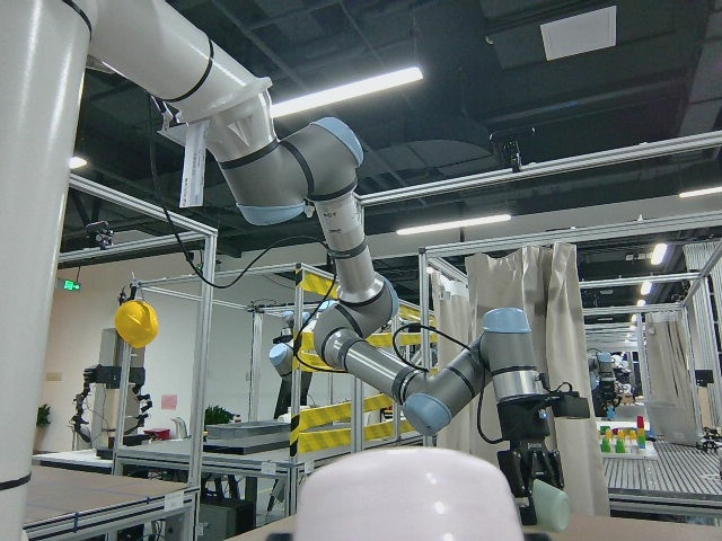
1. Camera-to-point at (327,454) range?
102 in
2. what is distance between the point at (327,454) and the point at (262,173)
79 in
3. what depth is the point at (493,269) at
82 in
4. Which is closer to where the photo was taken from, the point at (343,336) or the point at (161,20)?
the point at (161,20)
5. Determine the distance from the point at (493,269) to the point at (161,20).
64 in
6. From the camera, how far is the point at (505,414)?
32 in
